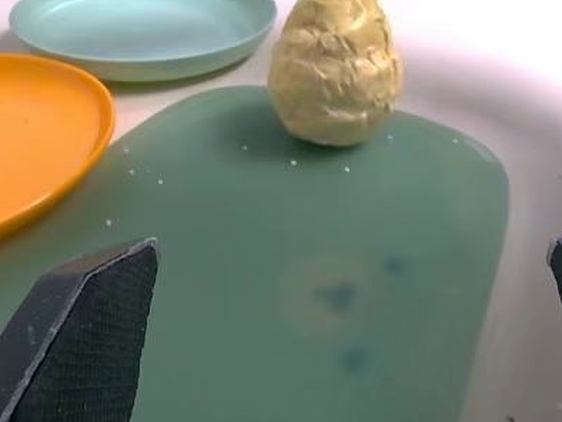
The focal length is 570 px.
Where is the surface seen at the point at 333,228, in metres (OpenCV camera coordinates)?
(0.024, 0.008, 0.263)

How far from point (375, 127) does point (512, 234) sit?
0.090 m

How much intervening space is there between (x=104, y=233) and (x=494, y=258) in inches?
6.92

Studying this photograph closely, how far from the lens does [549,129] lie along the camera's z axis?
1.114ft

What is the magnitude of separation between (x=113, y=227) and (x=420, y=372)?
150 mm

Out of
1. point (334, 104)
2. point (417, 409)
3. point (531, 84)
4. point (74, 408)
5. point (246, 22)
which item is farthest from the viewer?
point (246, 22)

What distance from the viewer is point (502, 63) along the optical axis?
1.352ft

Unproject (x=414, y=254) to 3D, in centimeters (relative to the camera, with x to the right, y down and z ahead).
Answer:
(6.0, 1.9, 25.0)

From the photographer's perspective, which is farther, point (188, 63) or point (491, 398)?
point (188, 63)

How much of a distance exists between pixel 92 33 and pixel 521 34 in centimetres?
34.7

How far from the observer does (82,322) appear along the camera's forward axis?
0.236ft

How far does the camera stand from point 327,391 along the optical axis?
0.197 metres

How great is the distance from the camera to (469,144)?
32.1 cm

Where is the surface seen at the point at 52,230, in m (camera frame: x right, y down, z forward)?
(-0.104, 0.009, 0.261)

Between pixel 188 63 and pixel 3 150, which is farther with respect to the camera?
pixel 188 63

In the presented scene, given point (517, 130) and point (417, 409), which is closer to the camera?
point (417, 409)

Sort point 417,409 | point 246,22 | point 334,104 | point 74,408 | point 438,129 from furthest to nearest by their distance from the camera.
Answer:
point 246,22 → point 438,129 → point 334,104 → point 417,409 → point 74,408

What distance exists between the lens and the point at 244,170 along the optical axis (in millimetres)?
299

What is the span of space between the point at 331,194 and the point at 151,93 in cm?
15.8

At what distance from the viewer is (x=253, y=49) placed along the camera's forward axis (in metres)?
0.408

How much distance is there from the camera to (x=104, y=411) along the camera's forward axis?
0.253ft

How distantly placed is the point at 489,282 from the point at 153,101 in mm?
235

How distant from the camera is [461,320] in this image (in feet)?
0.728
